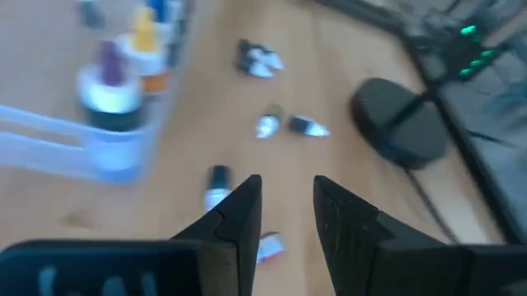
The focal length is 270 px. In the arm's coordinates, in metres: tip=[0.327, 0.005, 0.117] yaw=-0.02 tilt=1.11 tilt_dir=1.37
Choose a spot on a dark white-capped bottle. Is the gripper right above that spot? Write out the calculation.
Dark white-capped bottle: at (218, 189)
Where the gripper would land: (219, 277)
Offset right in the image ~ -0.011 m
Offset up in the image ~ 0.063 m
Image right, in the arm's axes = (cos(yaw), sin(yaw)) = (cos(-0.02), sin(-0.02)) = (1.000, -0.020)
Image up, in the arm's axes = (-sin(yaw), cos(yaw)) = (0.020, 1.000)
Move = offset right * image right + offset up * image up = -0.011 * (1.000, -0.020) + 0.063 * (0.020, 1.000) = (-0.010, 0.063) m
Target = tip + move = (0.327, 0.005) + (-0.010, 0.063) = (0.317, 0.068) m
Distance to move = sqrt((-0.010)**2 + 0.063**2) = 0.064 m
Lined up (within 0.02 m)? 0.064 >= 0.02, so no
